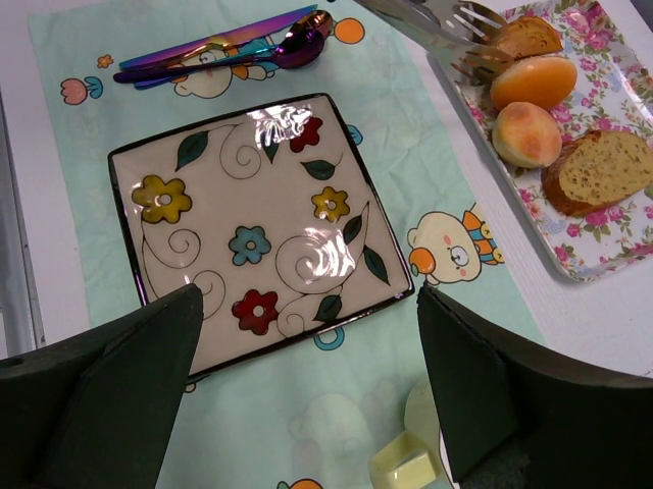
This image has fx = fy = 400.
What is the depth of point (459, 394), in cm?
10.5
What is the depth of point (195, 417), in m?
0.308
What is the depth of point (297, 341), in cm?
31.1
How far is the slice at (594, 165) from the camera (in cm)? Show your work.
Physical size ~ 7.2 cm
Opposite edges: (578, 137), (616, 204)
Apparent size = sqrt((616 - 578)**2 + (204 - 137)**2) = 77 px
Depth = focal length * physical size / apparent size = 400 * 7.2 / 77 = 37.4 cm
